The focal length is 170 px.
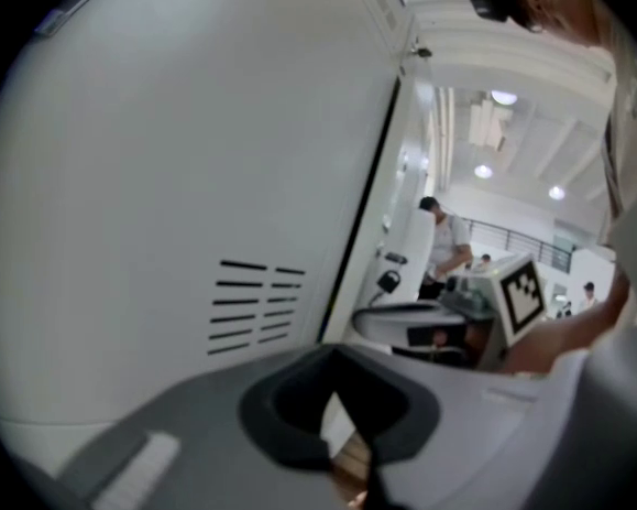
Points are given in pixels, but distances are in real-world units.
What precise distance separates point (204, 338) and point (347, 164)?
16.8cm

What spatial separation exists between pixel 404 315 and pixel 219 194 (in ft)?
0.546

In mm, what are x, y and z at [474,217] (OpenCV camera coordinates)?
(4981, -1295, 3998)

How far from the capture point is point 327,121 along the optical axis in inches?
4.19

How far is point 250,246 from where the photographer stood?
0.301 ft

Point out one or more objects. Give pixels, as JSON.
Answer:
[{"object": "vented door panel", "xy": [178, 202]}]

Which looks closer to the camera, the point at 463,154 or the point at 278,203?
the point at 278,203

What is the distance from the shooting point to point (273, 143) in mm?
84

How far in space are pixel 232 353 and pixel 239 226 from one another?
0.278ft

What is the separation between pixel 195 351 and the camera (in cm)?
7.5

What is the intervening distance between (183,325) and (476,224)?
646.1 centimetres

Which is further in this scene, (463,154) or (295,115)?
(463,154)

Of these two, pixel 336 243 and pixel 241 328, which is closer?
pixel 241 328

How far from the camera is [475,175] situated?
3770 mm

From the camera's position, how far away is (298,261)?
0.125 m

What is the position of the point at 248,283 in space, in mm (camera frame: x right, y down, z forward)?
(-43, 17, 96)

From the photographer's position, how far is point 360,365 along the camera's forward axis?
73 millimetres

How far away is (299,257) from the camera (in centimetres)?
12.5
